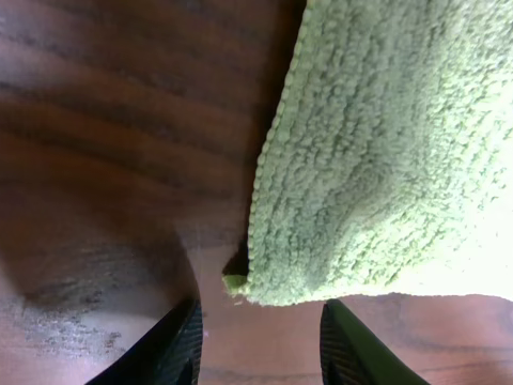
What's the left-right separation from the fingertips to the cloth at 426,151, in cm? Answer: 4.7 centimetres right, more or less.
How far past the fingertips, in the pointing direction, is the cloth at 426,151, in cm? Answer: About 2.0 centimetres along the axis.
Camera frame question: should the TCP go up or down to point at the cloth at 426,151? Answer: Nudge it up.
